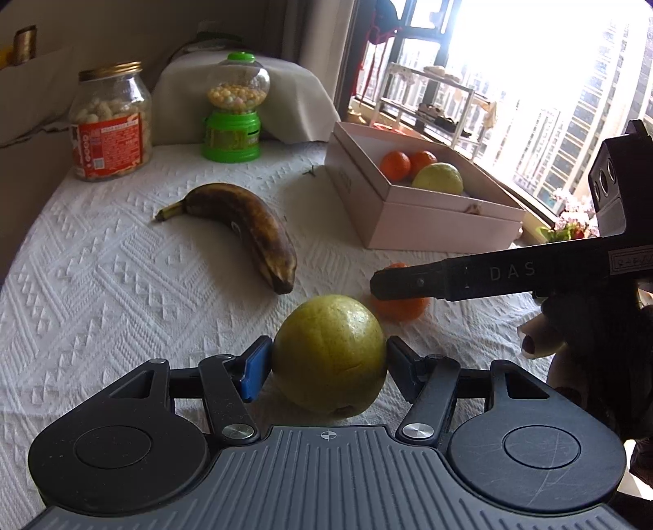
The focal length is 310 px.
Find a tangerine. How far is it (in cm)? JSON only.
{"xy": [393, 310], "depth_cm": 21.8}
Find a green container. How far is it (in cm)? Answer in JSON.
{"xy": [232, 135], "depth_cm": 35.9}
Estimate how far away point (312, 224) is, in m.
0.301
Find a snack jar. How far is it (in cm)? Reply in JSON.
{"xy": [109, 115], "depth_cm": 25.5}
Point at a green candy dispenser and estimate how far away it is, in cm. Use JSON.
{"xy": [239, 81], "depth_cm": 32.8}
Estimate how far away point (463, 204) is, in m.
0.277
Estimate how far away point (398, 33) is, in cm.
241.8
